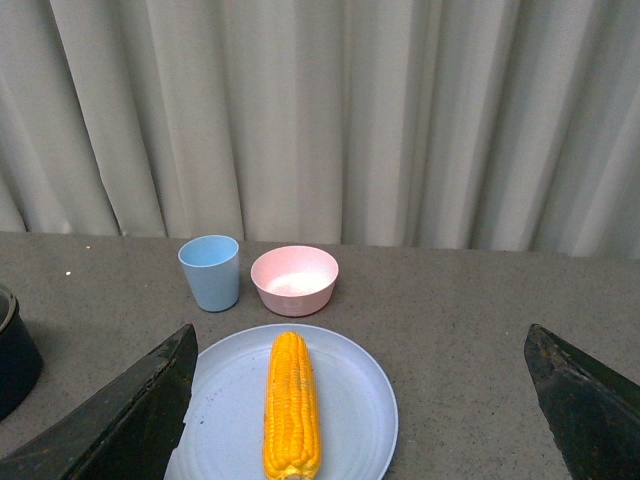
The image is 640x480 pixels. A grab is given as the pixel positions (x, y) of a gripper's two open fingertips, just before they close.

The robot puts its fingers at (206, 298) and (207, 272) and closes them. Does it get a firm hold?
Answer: Yes

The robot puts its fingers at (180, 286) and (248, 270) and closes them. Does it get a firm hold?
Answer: Yes

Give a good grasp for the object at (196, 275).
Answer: [[178, 287], [247, 276]]

